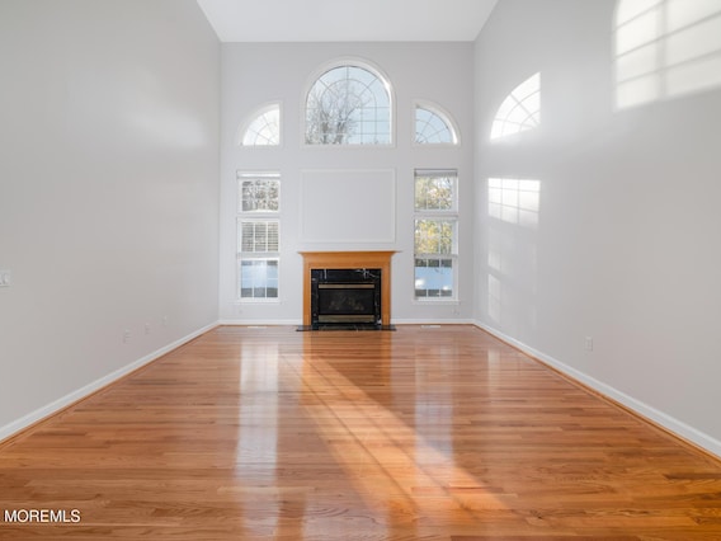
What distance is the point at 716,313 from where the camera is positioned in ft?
7.76

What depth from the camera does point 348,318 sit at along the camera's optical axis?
681 centimetres

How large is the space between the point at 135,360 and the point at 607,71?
4872 mm

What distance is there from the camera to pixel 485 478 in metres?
2.11

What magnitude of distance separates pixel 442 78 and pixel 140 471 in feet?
22.0

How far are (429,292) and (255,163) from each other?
11.6ft

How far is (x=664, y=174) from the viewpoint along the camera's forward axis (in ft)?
8.99

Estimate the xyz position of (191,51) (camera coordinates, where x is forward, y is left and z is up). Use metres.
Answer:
(5.46, 2.20, 2.84)

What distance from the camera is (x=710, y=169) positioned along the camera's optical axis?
2.40m

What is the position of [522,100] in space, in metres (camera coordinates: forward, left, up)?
(4.93, -1.89, 1.98)

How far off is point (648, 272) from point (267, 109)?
5.93m

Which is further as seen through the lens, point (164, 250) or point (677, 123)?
point (164, 250)

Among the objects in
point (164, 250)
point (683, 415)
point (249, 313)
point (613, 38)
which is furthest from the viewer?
point (249, 313)

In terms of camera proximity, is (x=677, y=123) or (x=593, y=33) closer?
(x=677, y=123)

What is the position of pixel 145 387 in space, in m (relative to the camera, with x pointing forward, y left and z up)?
(3.56, 1.82, -0.99)

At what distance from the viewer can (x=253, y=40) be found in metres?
6.67

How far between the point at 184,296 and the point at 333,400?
3000 mm

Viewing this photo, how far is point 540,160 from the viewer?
4.43 metres

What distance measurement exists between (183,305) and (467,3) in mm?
5530

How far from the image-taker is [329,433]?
2.63 m

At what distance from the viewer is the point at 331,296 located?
269 inches

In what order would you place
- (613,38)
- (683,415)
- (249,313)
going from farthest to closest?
(249,313) → (613,38) → (683,415)
